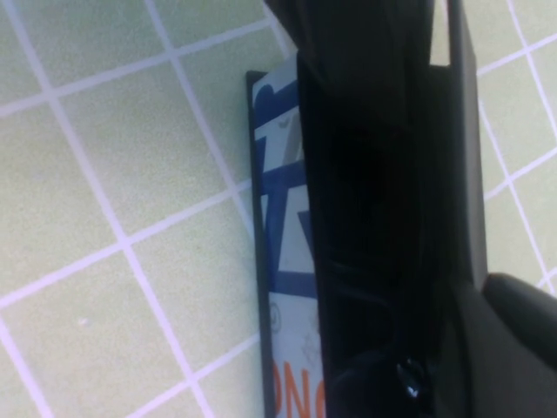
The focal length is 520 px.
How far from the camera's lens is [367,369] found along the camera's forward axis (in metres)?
0.146

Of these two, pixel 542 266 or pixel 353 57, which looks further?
pixel 542 266

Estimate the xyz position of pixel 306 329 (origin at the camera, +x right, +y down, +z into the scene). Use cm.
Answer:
(1.0, 3.4, 15.4)

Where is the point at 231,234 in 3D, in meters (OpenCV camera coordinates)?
(-0.013, 0.007, 0.174)

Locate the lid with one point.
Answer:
[461,131]

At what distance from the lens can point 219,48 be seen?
176mm

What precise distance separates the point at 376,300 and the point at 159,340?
0.067 m

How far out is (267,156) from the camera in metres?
0.170

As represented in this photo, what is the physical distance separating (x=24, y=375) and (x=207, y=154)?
84mm

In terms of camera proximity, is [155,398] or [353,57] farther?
[155,398]

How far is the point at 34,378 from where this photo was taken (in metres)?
0.147

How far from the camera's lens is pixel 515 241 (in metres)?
0.225

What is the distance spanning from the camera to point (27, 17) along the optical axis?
152 mm

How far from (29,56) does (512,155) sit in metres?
0.191

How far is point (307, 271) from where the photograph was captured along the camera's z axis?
15.2 cm

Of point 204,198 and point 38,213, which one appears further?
point 204,198

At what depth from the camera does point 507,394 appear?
7.0 centimetres

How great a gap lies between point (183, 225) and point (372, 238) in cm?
5.9
